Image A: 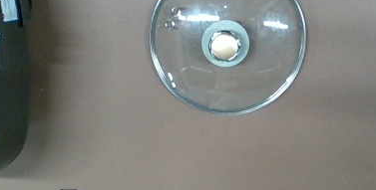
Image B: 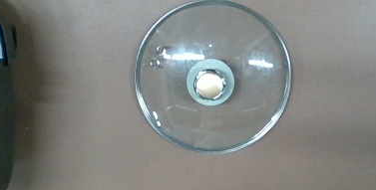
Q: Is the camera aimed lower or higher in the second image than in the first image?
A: higher
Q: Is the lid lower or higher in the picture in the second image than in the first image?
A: lower
